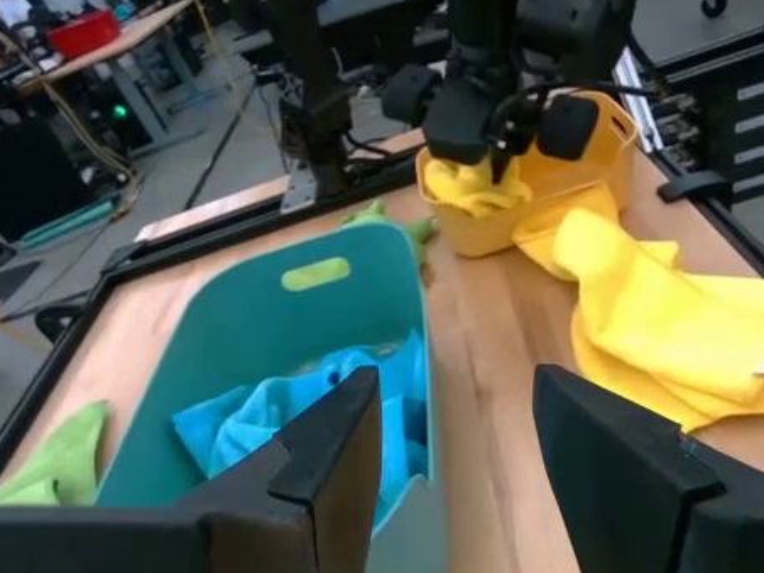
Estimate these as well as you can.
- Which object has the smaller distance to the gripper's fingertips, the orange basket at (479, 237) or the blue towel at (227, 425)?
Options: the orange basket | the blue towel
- the blue towel
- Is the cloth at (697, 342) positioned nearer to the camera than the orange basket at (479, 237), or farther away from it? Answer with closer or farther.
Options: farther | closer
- closer
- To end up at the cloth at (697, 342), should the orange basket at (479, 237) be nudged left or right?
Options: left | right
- right
